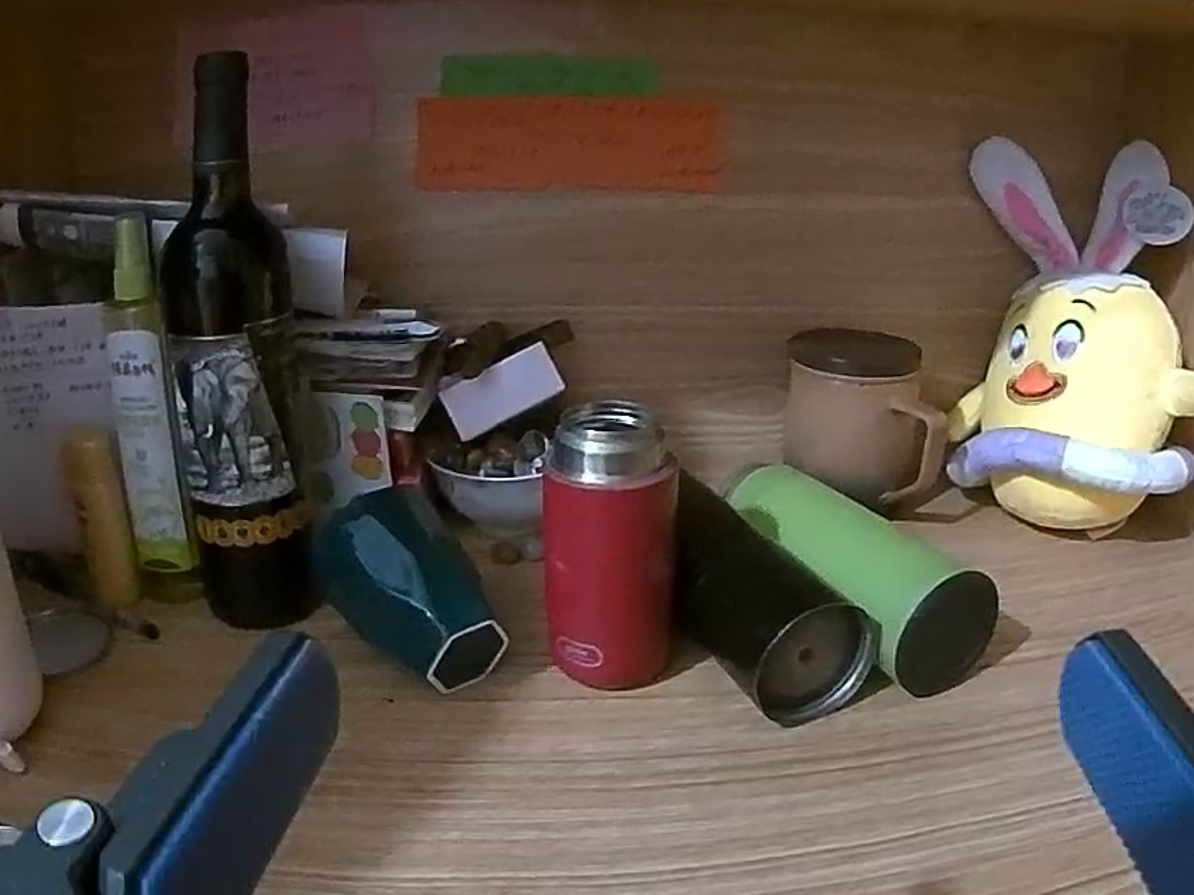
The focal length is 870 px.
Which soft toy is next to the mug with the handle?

A yellow plush with bunny ears

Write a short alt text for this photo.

Bottles, cups and a plush toy sit on a wooden shelf in front of a blue-fingered gripper.

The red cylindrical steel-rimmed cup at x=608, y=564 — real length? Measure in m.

0.137 meters

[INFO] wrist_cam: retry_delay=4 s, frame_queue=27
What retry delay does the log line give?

The log line gives a retry delay of 4 s.

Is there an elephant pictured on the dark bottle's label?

Yes, there is.

